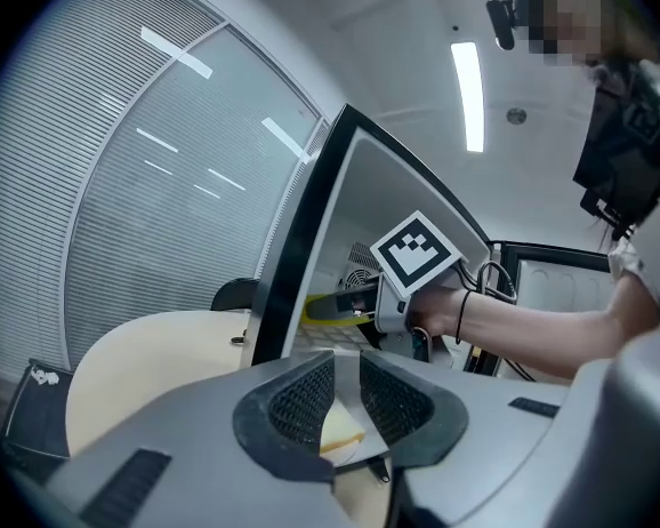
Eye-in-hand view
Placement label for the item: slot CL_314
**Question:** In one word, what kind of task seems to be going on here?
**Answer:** Manipulation

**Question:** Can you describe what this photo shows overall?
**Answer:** A gripper with dark, textured jaws is in the foreground, in a room with a pale round-edged table and glass with blinds behind it. A person's arm reaches in from the right, near a second device carrying a black-and-white square marker. An open, dark-edged appliance-like box stands in the middle, and bright ceiling lights are overhead.

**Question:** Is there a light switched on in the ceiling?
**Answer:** Yes, a bright rectangular light is on in the ceiling.

**Question:** In this picture, how far from the camera is the point at (x=335, y=321), in cm?
**Answer:** Relative to the camera, the point at (x=335, y=321) sits at a depth of 20.1cm.

**Question:** What's the distance to the surface at (x=209, y=277) from the camera position, in cm?
**Answer:** The surface at (x=209, y=277) appears at a camera distance of 92.5cm.

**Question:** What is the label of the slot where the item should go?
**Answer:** The item should go in slot CL_314.

**Question:** Checking: how far is the surface at (x=401, y=183) from my camera right now, in cm?
**Answer:** The camera's distance to the surface at (x=401, y=183) comes out to 19.8cm.

**Question:** From where this photo was taken, how far away is the surface at (x=365, y=197), in cm?
**Answer:** Measured from the camera, the surface at (x=365, y=197) is 25.1cm away.

